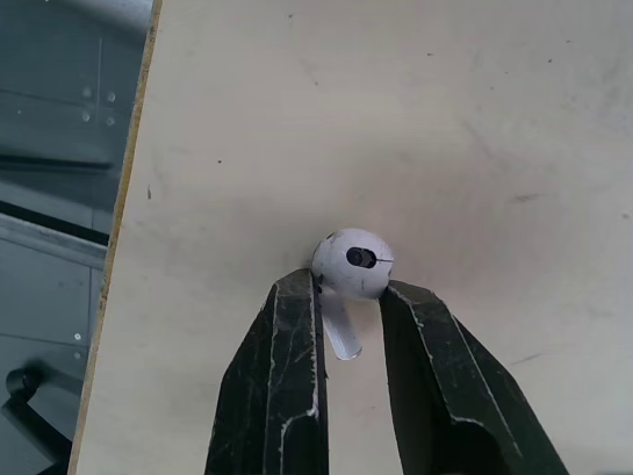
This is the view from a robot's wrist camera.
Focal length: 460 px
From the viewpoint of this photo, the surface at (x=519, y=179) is 0.10 m away.
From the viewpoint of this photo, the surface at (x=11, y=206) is 0.71 m away.
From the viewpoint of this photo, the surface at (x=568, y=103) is 0.10 m away.
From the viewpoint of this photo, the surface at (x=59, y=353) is 0.78 m away.
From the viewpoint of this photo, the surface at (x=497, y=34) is 0.09 m away.
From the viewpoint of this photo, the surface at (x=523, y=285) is 0.11 m away.
